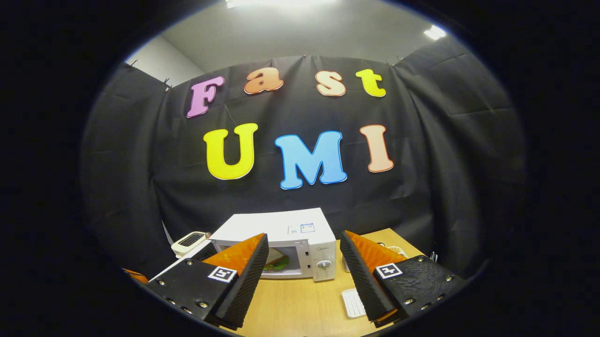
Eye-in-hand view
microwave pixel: (286, 239)
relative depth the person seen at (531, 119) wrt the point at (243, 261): no person visible
